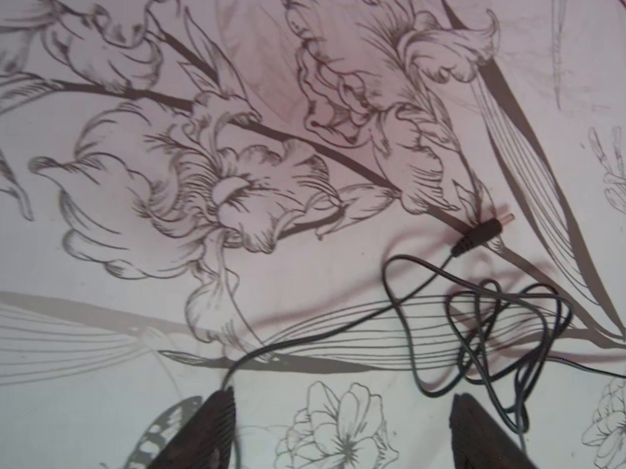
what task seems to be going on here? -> the gripper seems to be handling or getting ready to pick up a loose cable.
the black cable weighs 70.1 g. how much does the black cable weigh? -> the black cable weighs 70.1 g.
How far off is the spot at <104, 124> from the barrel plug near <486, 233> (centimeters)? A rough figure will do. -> approx. 16 cm
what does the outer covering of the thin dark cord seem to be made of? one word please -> plastic
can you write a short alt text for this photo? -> a tangled black cable with a plug on its end lies on a surface printed with line-drawn flowers, with dark gripper fingers at the bottom edge.
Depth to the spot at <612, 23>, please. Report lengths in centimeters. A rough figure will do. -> approx. 16 cm
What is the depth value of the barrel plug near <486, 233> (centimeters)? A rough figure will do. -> approx. 15 cm
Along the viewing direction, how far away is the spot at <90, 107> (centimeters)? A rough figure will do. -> approx. 12 cm
